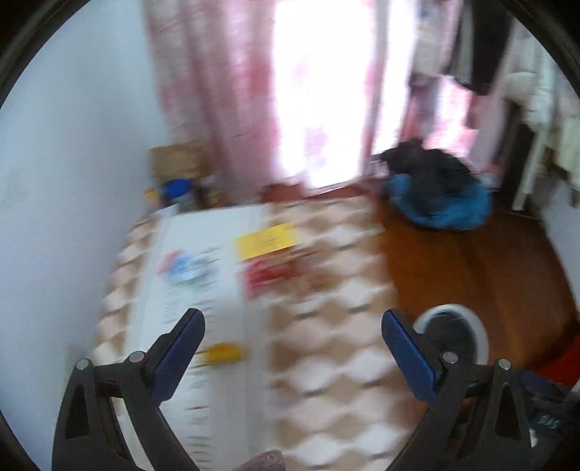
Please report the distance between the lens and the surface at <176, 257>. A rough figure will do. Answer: about 43 centimetres
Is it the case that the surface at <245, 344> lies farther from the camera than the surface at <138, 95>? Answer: no
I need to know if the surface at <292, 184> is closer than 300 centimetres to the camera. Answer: yes
